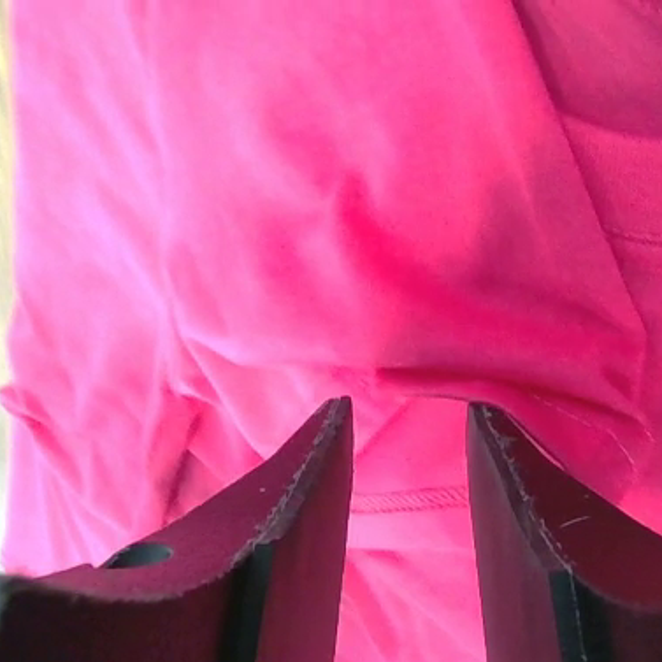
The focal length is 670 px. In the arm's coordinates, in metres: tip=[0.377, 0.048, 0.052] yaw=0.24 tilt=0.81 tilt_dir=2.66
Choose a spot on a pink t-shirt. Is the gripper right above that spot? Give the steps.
Pink t-shirt: at (654, 227)
Where the gripper would land: (504, 413)
Error right in the image ≈ 0.033 m
Error up in the image ≈ 0.051 m
Image right, in the arm's axes = (cos(yaw), sin(yaw)) = (cos(0.24), sin(0.24)) = (0.971, 0.238)
Image up, in the arm's axes = (-sin(yaw), cos(yaw)) = (-0.238, 0.971)
Move = error right × image right + error up × image up = 0.033 × (0.971, 0.238) + 0.051 × (-0.238, 0.971) = (0.020, 0.057) m
New position = tip + move = (0.377, 0.048) + (0.020, 0.057) = (0.397, 0.105) m
Length of the move = √(0.020² + 0.057²) = 0.060 m
Lined up (within 0.02 m)? 0.060 ≥ 0.02, so no
